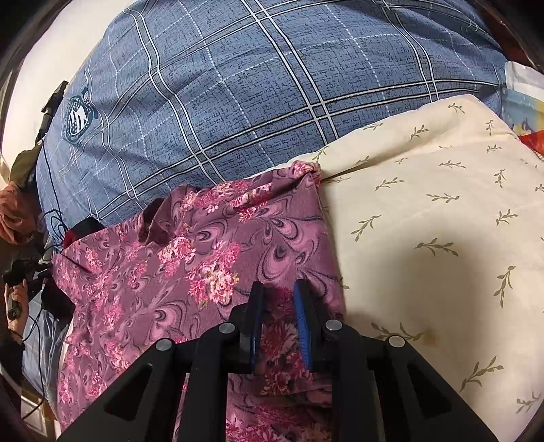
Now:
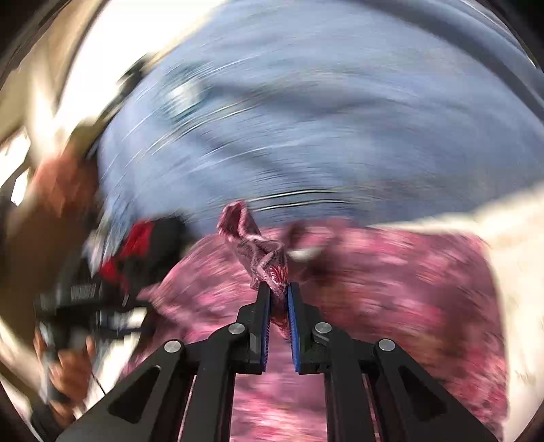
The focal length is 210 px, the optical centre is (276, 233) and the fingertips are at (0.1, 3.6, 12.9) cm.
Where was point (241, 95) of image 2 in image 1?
[110, 108]
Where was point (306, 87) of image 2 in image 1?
[149, 85]
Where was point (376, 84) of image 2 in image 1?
[194, 63]
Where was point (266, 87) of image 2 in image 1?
[124, 96]
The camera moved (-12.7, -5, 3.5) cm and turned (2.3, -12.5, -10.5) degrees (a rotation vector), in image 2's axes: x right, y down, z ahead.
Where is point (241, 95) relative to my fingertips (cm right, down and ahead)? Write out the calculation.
Match in image 1: (110, 108)
Lens distortion: too large to triangulate
Estimated depth ≈ 23.2 cm
Right of the camera ≈ -4.6 cm
Down from the camera ≈ -18.4 cm
From the fingertips = (right, down, depth) − fingertips = (-4.6, -18.4, 23.2) − (0.1, 3.6, 12.9) = (-4.7, -22.0, 10.3) cm
If I closed now, would that point be between the fingertips? no
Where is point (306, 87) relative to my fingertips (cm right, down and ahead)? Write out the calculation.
Match in image 1: (149, 85)
Lens distortion: too large to triangulate
Estimated depth ≈ 19.5 cm
Right of the camera ≈ 3.4 cm
Down from the camera ≈ -16.7 cm
From the fingertips = (right, down, depth) − fingertips = (3.4, -16.7, 19.5) − (0.1, 3.6, 12.9) = (3.3, -20.3, 6.6) cm
If I closed now, would that point be between the fingertips? no
